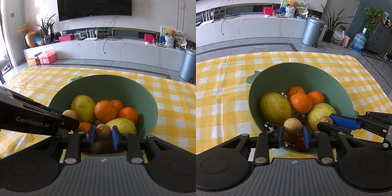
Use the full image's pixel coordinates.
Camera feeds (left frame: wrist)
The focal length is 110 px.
Q1. Estimate the true distance between the small brown fruit seen at [103, 132] and the spot at [23, 76]. (Unit: m)
A1. ~0.587 m

Q2. i need the depth for the spot at [176, 116]
(Unit: m)
A2. ~0.250 m

Q3. Looking at this photo, is the spot at [136, 8] farther from the camera than the small brown fruit seen at [103, 132]? True or false?
A3. true

Q4. whether the spot at [66, 141] is farther from the viewer than the spot at [124, 66]
True or false?
A4. false

Q5. Which is further off, the spot at [53, 123] or the spot at [23, 76]?
A5. the spot at [23, 76]

Q6. What's the range from the camera to the spot at [78, 33], in m?
A6. ~1.747 m

